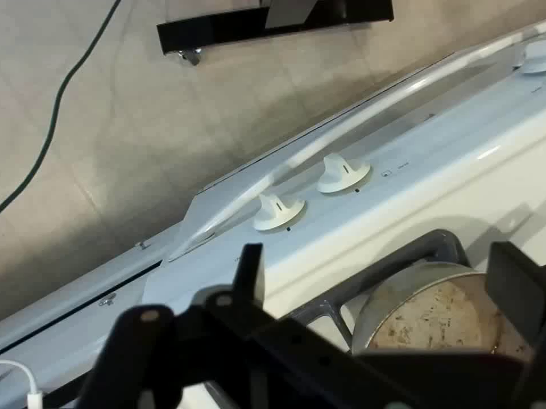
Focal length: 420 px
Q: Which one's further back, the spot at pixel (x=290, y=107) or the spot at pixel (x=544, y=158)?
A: The spot at pixel (x=290, y=107)
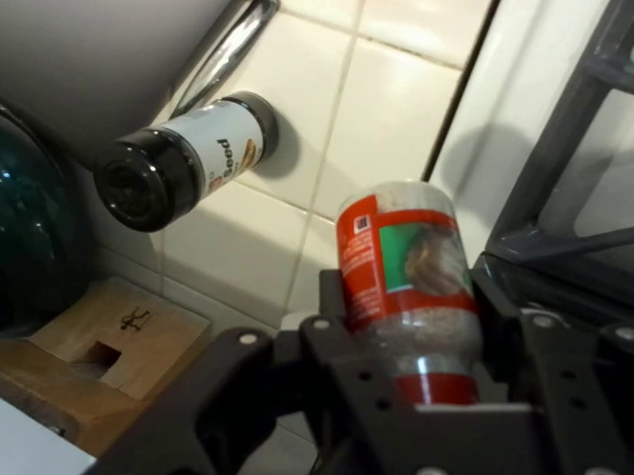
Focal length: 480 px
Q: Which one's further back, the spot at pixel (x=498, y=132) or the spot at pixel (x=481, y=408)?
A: The spot at pixel (x=498, y=132)
